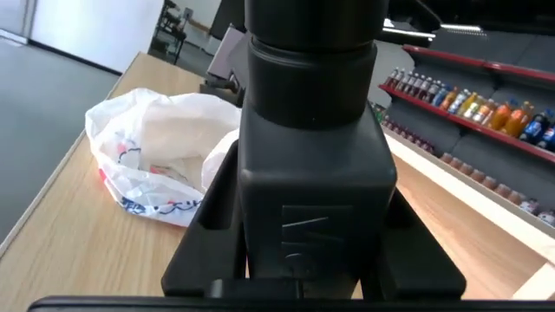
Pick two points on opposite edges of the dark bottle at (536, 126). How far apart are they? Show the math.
Actual size ~ 21.1 cm
Opposite edges: (527, 142), (548, 109)
Apparent size = sqrt((548 - 527)**2 + (142 - 109)**2) = 39 px
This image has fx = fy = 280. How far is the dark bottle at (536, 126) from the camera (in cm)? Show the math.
Depth = focal length * actual size / apparent size = 280 * 21.1 / 39 = 151.5 cm
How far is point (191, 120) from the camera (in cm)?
45.0
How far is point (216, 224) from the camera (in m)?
0.083
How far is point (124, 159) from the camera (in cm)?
32.2
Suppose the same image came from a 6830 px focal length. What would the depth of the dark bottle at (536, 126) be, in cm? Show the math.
Depth = focal length * actual size / apparent size = 6830 * 21.1 / 39 = 3695.2 cm
